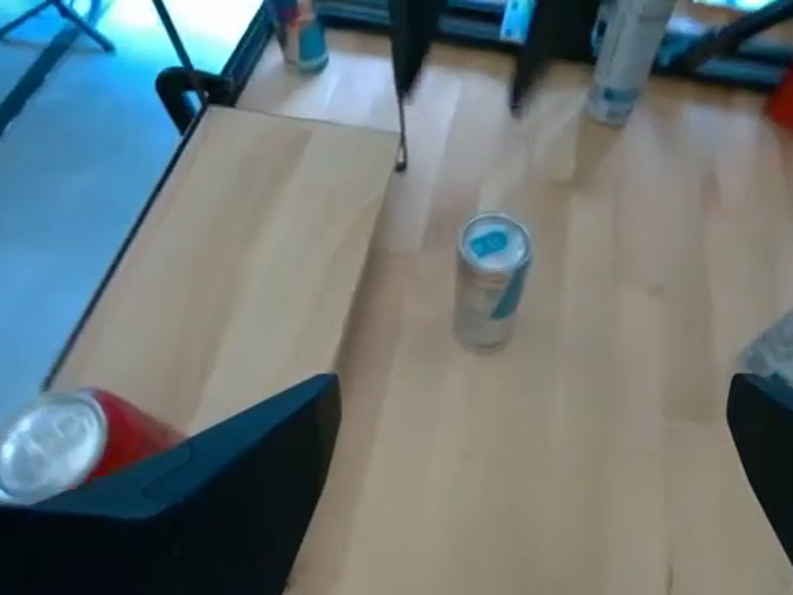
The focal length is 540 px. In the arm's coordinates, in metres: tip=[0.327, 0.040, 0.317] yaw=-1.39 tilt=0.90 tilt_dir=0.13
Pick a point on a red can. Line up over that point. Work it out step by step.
Red can: at (83, 432)
Where the gripper would land: (464, 562)
Gap right in the picture ~ -0.189 m
Gap up in the picture ~ 0.038 m
Picture right, in the arm's axes = (cos(yaw), sin(yaw)) = (cos(-1.39), sin(-1.39)) = (0.180, -0.984)
Picture up, in the arm's axes = (-sin(yaw), cos(yaw)) = (0.984, 0.180)
Move = gap right * picture right + gap up * picture up = -0.189 * (0.180, -0.984) + 0.038 * (0.984, 0.180) = (0.003, 0.193) m
Target = tip + move = (0.327, 0.040) + (0.003, 0.193) = (0.330, 0.233) m
Distance to move = sqrt(0.003**2 + 0.193**2) = 0.193 m
Lined up before moving (within 0.02 m)? 0.193 >= 0.02, so no
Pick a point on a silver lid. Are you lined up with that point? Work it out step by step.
Silver lid: at (47, 455)
Where the gripper would land: (464, 562)
Gap right in the picture ~ -0.201 m
Gap up in the picture ~ 0.026 m
Picture right, in the arm's axes = (cos(yaw), sin(yaw)) = (cos(-1.39), sin(-1.39)) = (0.180, -0.984)
Picture up, in the arm's axes = (-sin(yaw), cos(yaw)) = (0.984, 0.180)
Move = gap right * picture right + gap up * picture up = -0.201 * (0.180, -0.984) + 0.026 * (0.984, 0.180) = (-0.011, 0.202) m
Target = tip + move = (0.327, 0.040) + (-0.011, 0.202) = (0.316, 0.242) m
Distance to move = sqrt((-0.011)**2 + 0.202**2) = 0.202 m
Lined up (within 0.02 m)? 0.202 >= 0.02, so no
